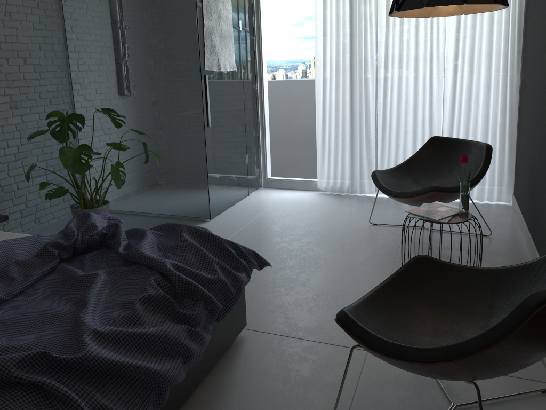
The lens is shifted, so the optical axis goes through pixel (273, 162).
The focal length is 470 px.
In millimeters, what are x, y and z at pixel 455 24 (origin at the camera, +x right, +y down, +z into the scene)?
(1629, -1235, 4201)

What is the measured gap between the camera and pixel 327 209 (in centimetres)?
439

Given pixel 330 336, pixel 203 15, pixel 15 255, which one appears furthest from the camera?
pixel 203 15

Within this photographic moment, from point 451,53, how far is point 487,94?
1.62 ft

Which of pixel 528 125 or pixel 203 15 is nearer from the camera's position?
pixel 528 125

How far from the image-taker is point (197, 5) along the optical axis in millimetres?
3815

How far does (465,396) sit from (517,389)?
22cm

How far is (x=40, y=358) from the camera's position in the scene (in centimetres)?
125

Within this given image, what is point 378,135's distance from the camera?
4.64m

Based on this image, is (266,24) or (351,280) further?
(266,24)

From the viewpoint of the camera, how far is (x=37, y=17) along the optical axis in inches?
160

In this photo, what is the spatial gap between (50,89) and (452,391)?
12.8 ft

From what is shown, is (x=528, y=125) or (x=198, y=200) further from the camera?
(x=198, y=200)

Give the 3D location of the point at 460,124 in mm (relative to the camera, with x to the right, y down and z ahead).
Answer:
(1725, -357, 4336)

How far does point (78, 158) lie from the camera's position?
329 centimetres

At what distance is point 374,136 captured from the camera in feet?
15.2

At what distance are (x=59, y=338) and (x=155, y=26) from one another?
10.2 feet

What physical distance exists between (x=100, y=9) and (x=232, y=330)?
3.17 meters

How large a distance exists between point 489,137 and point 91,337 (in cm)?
392

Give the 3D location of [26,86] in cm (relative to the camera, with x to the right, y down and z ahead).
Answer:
(-208, -64, 398)

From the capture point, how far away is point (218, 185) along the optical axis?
14.1 ft

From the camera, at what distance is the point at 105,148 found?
175 inches

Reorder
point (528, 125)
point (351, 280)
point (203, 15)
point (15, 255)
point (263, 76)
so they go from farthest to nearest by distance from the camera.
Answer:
point (263, 76), point (203, 15), point (528, 125), point (351, 280), point (15, 255)
